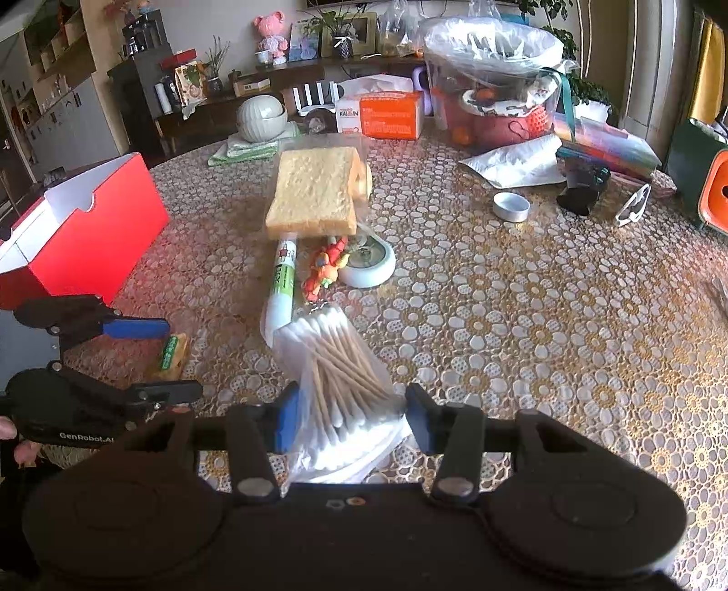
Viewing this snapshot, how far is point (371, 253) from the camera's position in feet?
0.896

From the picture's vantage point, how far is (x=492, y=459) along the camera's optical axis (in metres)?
0.164

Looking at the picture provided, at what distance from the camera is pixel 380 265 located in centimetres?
26.2

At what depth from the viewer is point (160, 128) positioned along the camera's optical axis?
1927 millimetres

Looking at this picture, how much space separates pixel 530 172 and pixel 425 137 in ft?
0.620

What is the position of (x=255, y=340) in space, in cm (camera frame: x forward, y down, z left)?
(24.6, 2.2, 7.6)

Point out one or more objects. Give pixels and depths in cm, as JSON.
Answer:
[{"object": "white tube", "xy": [282, 291], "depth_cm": 25.3}, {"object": "red box", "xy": [98, 237], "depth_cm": 27.6}]

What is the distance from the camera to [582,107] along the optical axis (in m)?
1.012

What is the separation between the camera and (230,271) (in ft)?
1.000

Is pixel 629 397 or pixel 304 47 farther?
pixel 304 47

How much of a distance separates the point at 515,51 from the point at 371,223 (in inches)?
12.63

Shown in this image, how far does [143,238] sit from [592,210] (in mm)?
543

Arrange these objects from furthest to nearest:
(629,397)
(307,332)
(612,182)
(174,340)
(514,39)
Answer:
(612,182) > (514,39) > (174,340) > (629,397) > (307,332)

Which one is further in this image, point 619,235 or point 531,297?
point 619,235

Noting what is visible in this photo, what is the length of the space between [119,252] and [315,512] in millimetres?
380

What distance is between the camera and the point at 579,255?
274mm

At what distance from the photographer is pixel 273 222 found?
28.0 centimetres

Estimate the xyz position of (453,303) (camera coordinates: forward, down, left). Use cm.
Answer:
(25.1, -0.6, -7.3)
